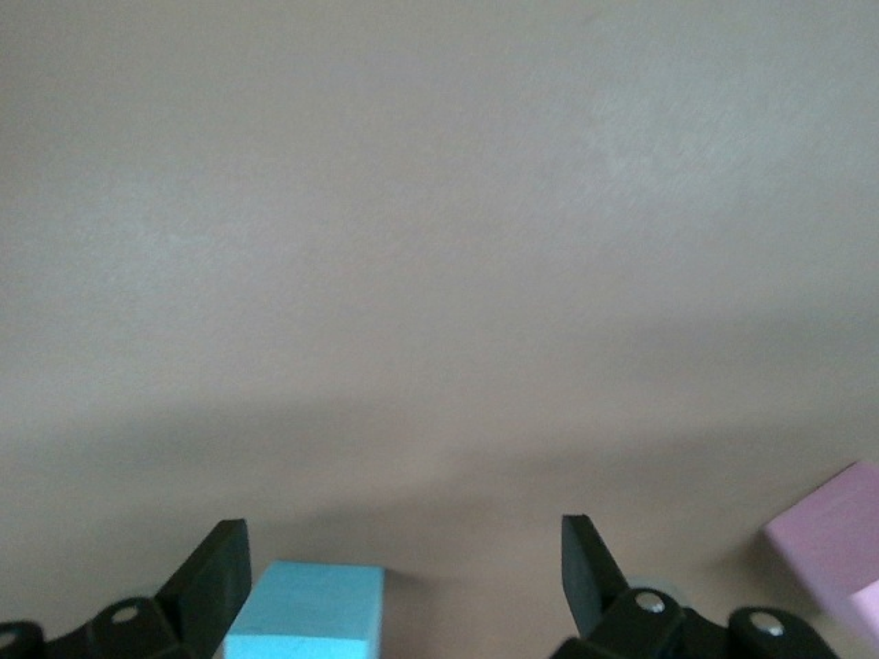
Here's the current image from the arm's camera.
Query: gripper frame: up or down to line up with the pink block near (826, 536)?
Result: down
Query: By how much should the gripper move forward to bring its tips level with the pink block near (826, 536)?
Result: about 7.8cm
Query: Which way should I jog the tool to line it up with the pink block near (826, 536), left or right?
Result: right
